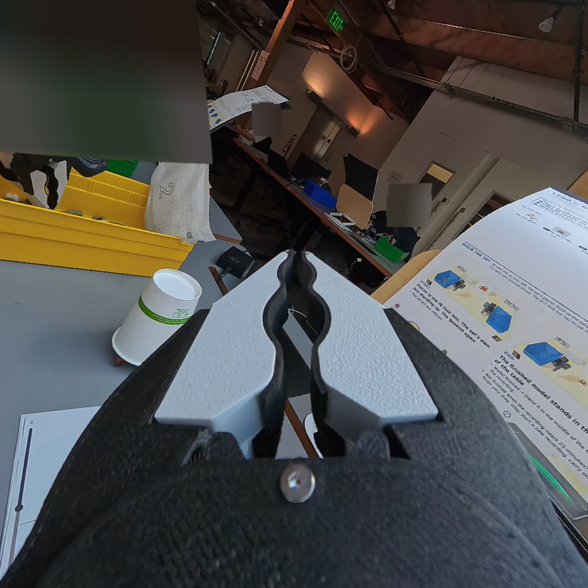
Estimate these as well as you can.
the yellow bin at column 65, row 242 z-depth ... 444 millimeters
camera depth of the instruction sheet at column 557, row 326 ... 320 millimeters
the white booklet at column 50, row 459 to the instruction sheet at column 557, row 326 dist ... 533 millimeters
